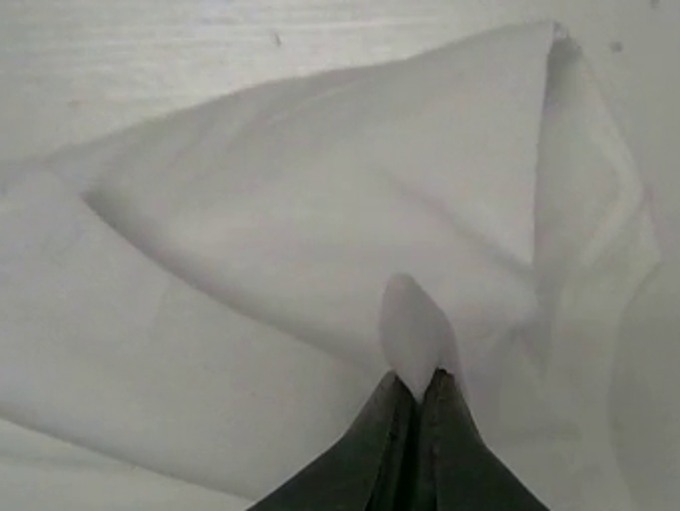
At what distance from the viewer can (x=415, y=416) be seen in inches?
4.72

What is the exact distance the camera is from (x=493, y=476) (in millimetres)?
91

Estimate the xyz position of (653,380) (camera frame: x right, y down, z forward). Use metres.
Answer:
(0.127, 0.051, 0.301)

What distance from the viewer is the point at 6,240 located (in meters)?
0.299

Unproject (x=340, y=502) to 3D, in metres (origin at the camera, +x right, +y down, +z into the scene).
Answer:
(0.000, 0.027, 0.084)

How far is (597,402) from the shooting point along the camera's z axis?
0.988ft

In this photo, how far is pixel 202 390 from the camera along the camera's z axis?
30.0 centimetres

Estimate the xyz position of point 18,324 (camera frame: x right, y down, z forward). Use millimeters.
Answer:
(-114, 25, 298)

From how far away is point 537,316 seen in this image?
11.63 inches

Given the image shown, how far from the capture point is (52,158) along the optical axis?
0.984ft

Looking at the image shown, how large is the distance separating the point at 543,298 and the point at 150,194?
15.2 centimetres

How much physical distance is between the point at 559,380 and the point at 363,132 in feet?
0.402

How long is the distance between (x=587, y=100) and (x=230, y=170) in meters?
0.136

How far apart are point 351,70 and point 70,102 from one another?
101mm

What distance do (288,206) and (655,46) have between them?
0.152 meters

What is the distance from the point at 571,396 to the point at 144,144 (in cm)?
18.8

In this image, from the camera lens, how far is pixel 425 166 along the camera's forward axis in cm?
29.0

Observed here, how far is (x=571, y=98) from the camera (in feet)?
0.958
